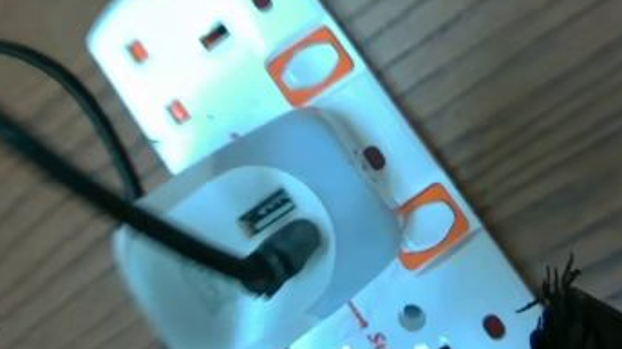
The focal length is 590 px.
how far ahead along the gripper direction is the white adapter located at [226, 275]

around 7 millimetres

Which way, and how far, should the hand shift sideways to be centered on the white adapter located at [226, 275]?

5 millimetres left

